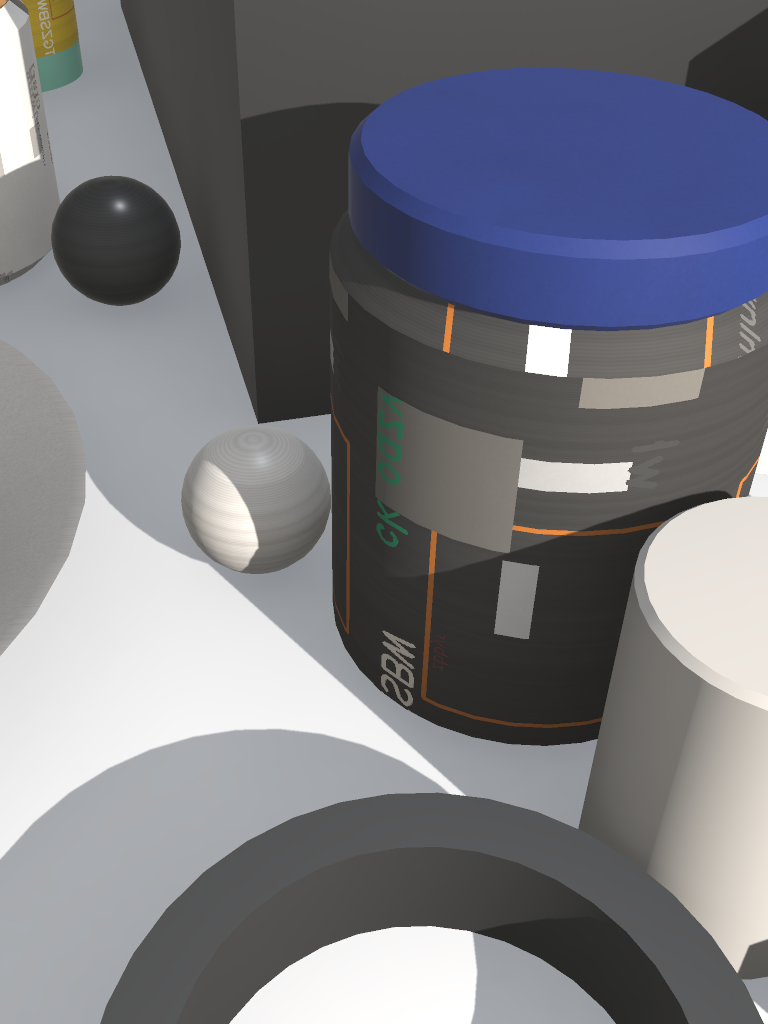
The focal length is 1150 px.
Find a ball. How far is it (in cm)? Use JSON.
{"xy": [256, 499], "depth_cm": 25.1}
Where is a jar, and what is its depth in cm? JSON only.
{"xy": [535, 377], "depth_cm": 17.4}
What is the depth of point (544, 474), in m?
0.18
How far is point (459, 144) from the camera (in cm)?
19.1
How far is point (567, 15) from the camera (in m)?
0.27
